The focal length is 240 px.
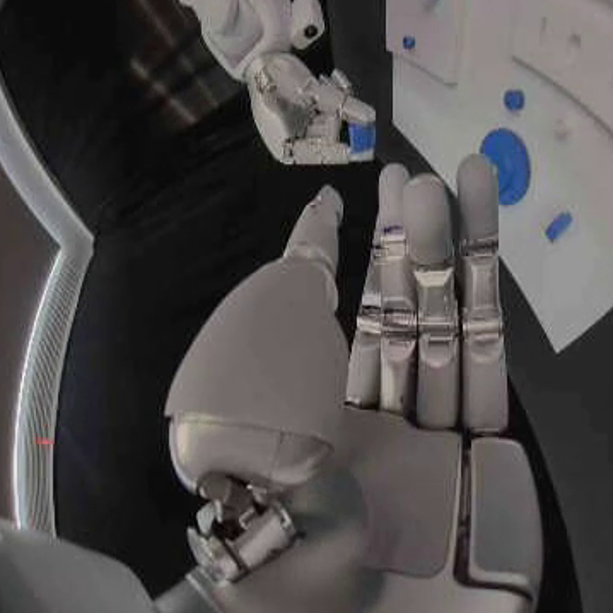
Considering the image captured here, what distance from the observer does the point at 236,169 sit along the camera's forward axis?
3.416ft

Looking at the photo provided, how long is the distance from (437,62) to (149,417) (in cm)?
97.0

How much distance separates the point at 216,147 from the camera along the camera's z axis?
1155mm

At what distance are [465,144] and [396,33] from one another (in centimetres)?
15.5

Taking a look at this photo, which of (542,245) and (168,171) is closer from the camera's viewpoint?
(542,245)

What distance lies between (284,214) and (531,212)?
2.622 feet

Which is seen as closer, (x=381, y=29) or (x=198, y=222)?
(x=381, y=29)

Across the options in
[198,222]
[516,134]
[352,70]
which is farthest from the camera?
[198,222]

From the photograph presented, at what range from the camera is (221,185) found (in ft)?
3.348

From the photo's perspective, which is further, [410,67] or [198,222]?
[198,222]

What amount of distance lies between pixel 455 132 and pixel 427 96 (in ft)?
0.199

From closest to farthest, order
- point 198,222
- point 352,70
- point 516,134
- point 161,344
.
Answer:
point 516,134 < point 352,70 < point 161,344 < point 198,222

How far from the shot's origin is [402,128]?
318 millimetres

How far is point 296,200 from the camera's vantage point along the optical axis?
2.834 feet

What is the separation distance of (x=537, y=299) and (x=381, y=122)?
38.0cm

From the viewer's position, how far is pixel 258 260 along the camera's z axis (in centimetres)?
78.9

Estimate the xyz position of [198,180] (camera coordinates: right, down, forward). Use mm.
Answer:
(-584, -514, 1090)

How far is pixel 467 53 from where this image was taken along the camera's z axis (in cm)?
13.2

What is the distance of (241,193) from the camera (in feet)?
3.139

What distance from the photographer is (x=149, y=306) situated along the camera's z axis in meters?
0.835

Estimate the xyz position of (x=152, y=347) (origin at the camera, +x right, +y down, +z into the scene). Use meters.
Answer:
(-0.563, 0.130, 0.754)

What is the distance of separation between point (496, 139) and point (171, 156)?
148.6cm

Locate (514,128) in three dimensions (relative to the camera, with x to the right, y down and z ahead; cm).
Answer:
(17.9, -12.1, 12.2)
